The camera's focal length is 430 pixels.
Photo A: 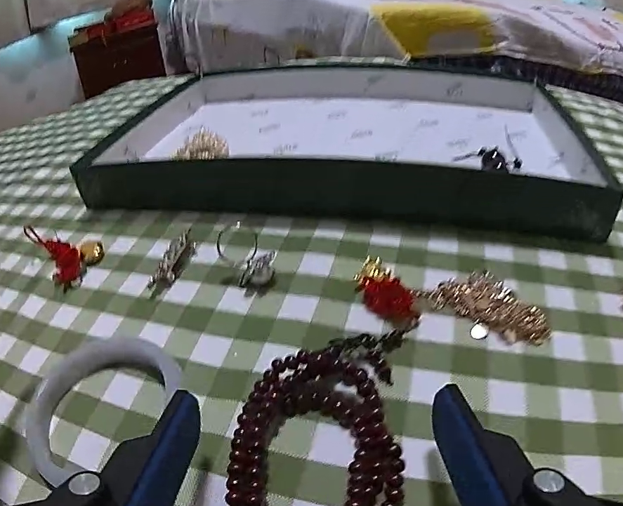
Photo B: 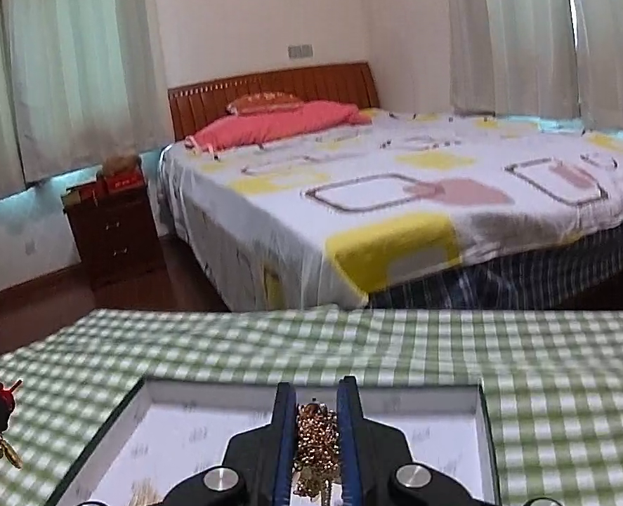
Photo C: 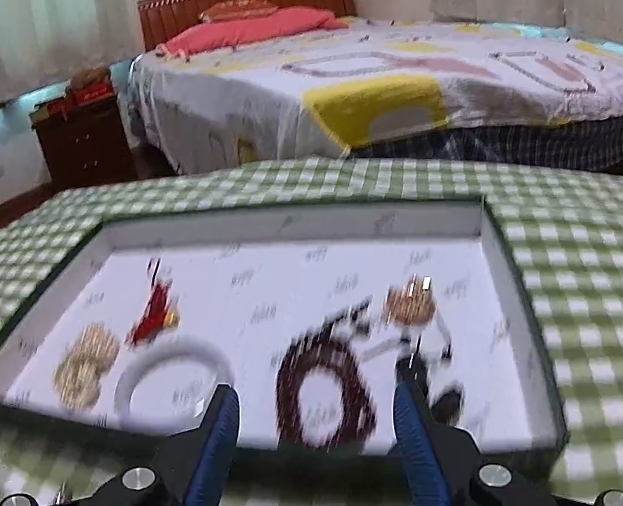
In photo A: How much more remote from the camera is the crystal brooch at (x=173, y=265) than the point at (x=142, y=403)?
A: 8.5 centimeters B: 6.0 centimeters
B
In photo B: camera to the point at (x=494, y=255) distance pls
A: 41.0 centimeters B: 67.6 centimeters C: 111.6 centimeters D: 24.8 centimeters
B
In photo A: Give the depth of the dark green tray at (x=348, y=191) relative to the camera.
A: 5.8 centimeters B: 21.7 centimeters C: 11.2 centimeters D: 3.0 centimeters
B
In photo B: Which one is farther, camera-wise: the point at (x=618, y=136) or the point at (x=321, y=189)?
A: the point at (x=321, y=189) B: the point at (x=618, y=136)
B
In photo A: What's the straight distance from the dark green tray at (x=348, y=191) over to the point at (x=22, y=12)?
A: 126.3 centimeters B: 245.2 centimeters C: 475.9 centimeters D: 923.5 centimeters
B
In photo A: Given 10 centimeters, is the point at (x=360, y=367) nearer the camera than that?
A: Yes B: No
B
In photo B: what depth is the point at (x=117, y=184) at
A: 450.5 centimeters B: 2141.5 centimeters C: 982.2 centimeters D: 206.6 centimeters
D
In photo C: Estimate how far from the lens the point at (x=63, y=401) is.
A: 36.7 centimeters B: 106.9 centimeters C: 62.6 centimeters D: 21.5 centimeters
D
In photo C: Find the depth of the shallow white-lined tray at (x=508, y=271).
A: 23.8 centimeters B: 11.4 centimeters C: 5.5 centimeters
A
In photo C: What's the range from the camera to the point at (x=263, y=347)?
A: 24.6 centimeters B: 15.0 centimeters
A
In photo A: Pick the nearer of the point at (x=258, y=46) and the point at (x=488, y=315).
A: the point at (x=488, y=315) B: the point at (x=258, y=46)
A
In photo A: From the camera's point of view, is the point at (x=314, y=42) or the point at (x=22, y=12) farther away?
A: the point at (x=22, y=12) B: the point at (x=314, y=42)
A
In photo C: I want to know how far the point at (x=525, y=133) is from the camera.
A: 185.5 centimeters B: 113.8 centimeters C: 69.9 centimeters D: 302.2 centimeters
C
